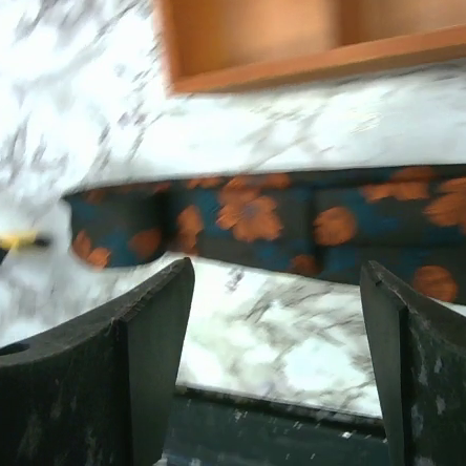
sideways offset of the tray @ (247,25) from fingertips: 1.7 cm left
forward gripper travel left to the tray @ (247,25): 14.4 cm
